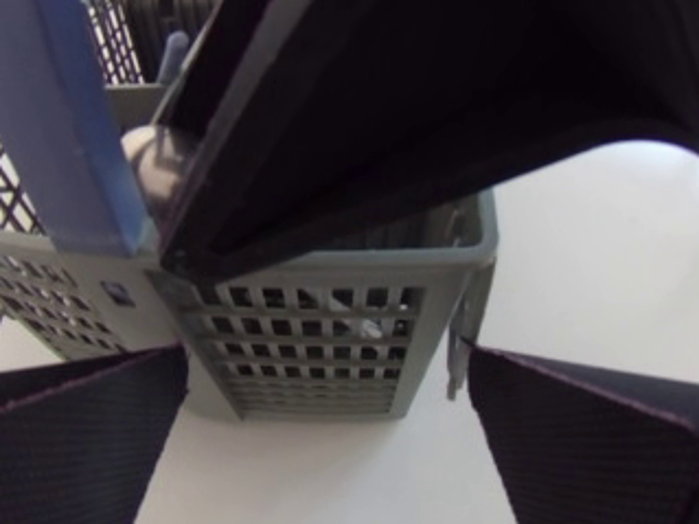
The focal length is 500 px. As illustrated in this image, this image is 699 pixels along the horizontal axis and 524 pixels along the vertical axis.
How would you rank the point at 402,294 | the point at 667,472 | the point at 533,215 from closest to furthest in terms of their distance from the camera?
the point at 667,472 < the point at 402,294 < the point at 533,215

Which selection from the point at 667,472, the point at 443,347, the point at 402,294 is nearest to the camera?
the point at 667,472

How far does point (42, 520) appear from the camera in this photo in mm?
48

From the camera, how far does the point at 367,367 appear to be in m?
0.12

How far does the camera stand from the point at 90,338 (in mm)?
126

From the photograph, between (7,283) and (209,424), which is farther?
(209,424)

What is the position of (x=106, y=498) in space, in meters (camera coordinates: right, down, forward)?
(-0.037, 0.038, 0.065)

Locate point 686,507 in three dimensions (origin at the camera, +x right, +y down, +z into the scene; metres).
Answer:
(0.037, 0.028, 0.041)

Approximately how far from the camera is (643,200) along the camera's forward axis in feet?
0.82

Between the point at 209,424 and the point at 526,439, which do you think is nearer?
the point at 526,439

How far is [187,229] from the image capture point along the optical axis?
2.69 inches

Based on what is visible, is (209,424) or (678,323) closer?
(209,424)

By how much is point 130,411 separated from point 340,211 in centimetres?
5.0

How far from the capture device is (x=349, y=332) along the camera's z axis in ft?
0.35

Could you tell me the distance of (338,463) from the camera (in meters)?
0.18

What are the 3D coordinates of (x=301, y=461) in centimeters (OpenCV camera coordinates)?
(-1.7, 7.6, 17.7)

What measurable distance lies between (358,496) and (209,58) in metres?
0.15

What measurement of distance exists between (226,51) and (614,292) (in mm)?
206

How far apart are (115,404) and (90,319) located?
5.0 centimetres

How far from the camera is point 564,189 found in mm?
254

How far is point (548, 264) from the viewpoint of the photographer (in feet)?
0.74

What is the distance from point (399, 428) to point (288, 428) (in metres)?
0.04

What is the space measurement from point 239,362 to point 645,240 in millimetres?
222
